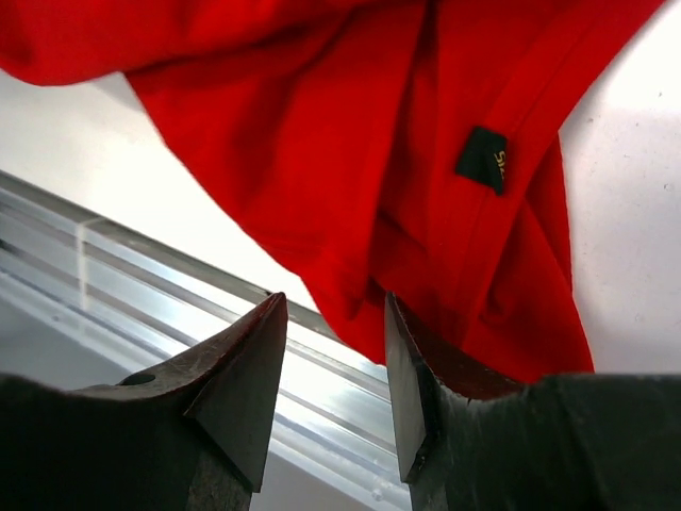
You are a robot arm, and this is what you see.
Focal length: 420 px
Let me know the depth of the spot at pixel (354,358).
7.8 in

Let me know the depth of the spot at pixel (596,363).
6.1 in

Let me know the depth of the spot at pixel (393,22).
5.3 in

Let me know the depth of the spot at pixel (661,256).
5.4 in

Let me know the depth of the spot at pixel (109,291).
10.2 in

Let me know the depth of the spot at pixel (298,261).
7.0 in

